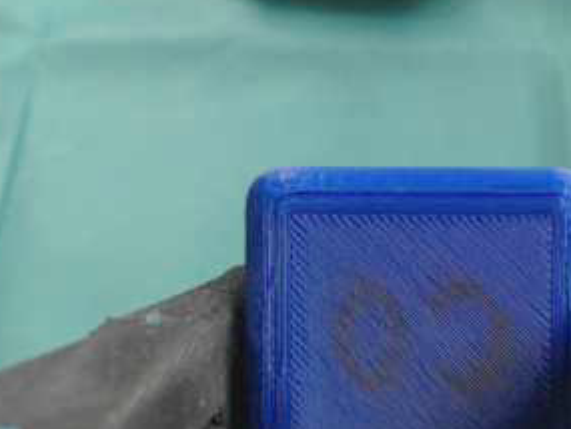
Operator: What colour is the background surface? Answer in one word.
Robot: Green
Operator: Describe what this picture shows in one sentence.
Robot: A blue, square-cornered plastic piece with faint ring-like marks on its ridged face is seen close up in front of a pale green surface, with a dark grey shape to its left.
Operator: How far into the scene is the block at (419, 333), counting from the camera?
Robot: 15.0 cm
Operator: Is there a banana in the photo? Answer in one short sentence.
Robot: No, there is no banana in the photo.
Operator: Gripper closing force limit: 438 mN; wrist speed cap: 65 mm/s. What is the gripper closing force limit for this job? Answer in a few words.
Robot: 438 mN
